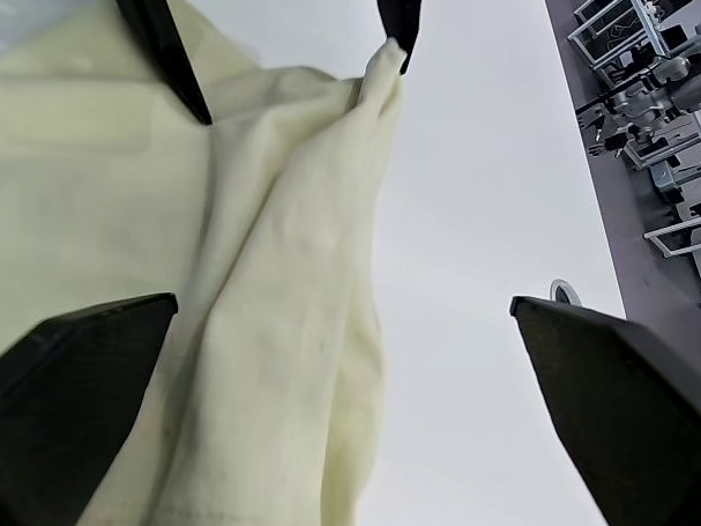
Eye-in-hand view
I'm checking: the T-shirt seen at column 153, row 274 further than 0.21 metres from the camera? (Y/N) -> N
